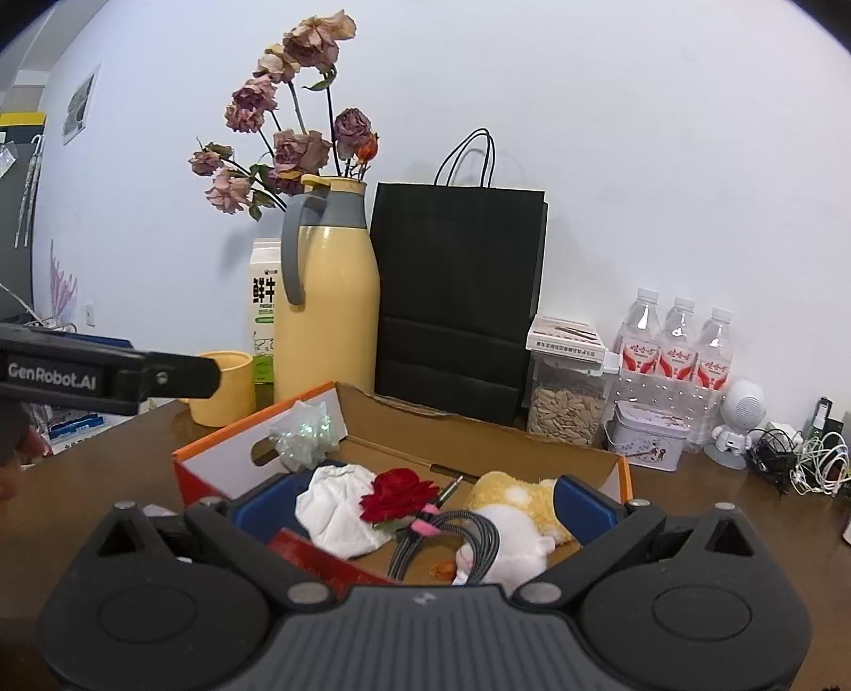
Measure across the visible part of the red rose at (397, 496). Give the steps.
True size: about 5.8 cm
Endpoints: (362, 520), (423, 479)
Size in the image = sqrt((423 - 362)^2 + (520 - 479)^2) = 73 px
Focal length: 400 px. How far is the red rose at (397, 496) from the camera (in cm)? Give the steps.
Distance = focal length * true size / size in the image = 400 * 5.8 / 73 = 31.8 cm
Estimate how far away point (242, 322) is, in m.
0.828
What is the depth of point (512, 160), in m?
0.544
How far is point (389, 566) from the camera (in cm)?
27.4
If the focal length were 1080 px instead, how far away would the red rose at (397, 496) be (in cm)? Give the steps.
Distance = focal length * true size / size in the image = 1080 * 5.8 / 73 = 85.8 cm
